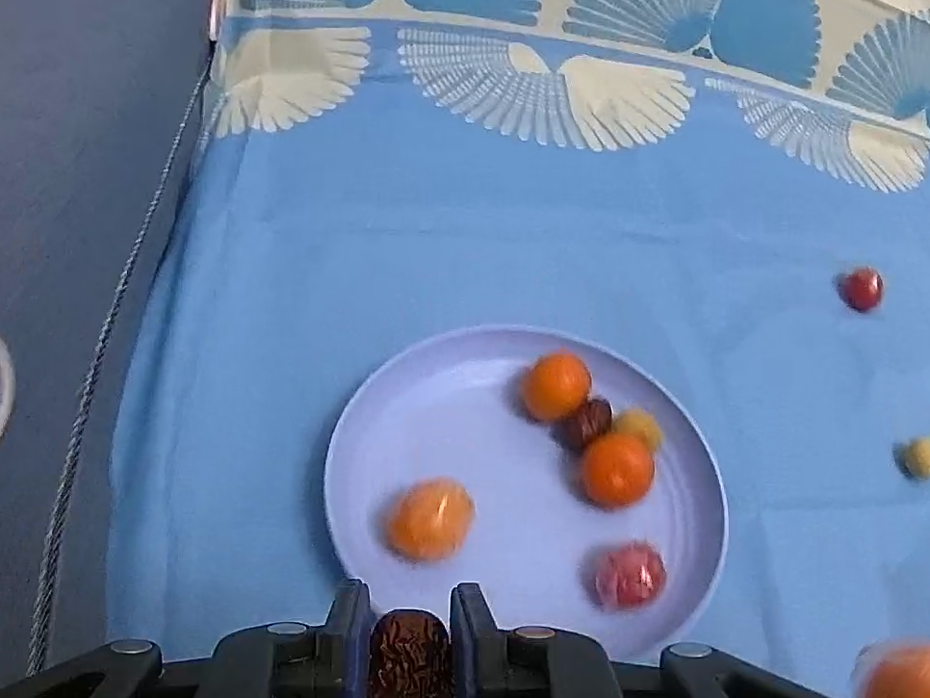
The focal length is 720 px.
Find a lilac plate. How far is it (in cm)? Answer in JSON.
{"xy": [434, 408], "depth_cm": 37.3}
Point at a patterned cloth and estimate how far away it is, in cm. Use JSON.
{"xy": [627, 215], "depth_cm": 49.1}
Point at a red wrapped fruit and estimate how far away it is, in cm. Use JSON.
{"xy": [630, 572], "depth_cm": 30.8}
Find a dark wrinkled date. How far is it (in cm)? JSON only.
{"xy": [410, 682], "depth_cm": 11.7}
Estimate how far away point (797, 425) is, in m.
0.392
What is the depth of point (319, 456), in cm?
35.9
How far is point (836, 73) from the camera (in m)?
0.588
